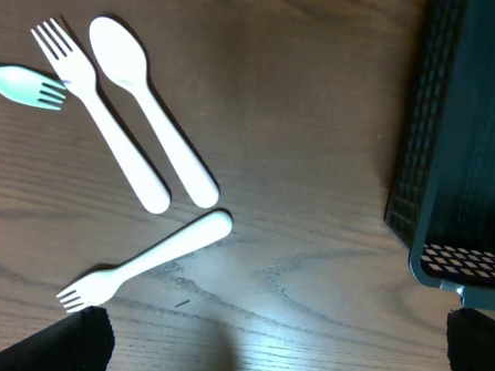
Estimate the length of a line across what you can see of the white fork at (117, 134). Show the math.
Physical span ≈ 16.5 cm
Endpoints: (44, 22), (165, 208)
Apparent span = √((165 − 44)² + (208 − 22)²) = 222 px
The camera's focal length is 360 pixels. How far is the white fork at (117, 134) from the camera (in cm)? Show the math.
Depth = focal length × physical span / apparent span = 360 × 16.5 / 222 = 26.8 cm
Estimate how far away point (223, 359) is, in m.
0.32
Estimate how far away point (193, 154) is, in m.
0.29
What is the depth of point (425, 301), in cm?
32.7
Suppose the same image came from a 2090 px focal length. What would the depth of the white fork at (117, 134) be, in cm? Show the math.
Depth = focal length × physical span / apparent span = 2090 × 16.5 / 222 = 155.3 cm
